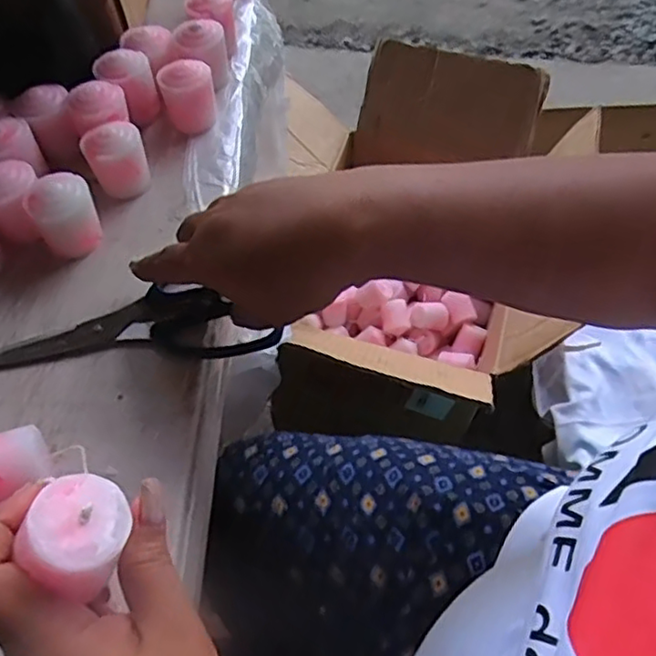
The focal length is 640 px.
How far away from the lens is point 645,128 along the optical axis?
1139 mm

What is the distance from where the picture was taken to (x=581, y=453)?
2.660 ft

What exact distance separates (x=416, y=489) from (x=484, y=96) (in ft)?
2.15

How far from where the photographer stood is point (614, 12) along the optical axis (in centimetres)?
185.5

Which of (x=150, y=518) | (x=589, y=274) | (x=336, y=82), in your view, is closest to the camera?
(x=150, y=518)

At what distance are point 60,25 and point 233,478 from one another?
35.5 cm

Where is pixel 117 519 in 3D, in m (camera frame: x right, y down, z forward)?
(-0.074, 0.067, 0.223)

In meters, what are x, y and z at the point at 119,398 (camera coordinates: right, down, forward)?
(-0.113, 0.038, 0.346)

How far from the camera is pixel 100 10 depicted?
46.3cm

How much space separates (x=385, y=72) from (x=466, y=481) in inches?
26.54

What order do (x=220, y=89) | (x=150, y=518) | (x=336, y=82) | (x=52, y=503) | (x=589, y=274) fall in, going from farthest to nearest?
(x=336, y=82), (x=220, y=89), (x=589, y=274), (x=150, y=518), (x=52, y=503)

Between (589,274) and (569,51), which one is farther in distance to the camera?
(569,51)

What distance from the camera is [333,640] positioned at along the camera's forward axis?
42.4 cm

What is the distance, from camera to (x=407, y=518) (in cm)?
42.4

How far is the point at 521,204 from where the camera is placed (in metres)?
0.30

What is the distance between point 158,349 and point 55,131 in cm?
18.2

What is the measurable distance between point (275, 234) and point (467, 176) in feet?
0.32

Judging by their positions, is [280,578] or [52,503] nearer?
[52,503]

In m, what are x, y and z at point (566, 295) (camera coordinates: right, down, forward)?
(0.124, -0.017, 0.330)

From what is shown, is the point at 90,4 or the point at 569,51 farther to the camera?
the point at 569,51

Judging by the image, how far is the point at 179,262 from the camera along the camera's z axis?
1.054 ft

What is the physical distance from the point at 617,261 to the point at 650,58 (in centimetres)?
178.7

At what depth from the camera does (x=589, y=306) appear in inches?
13.23
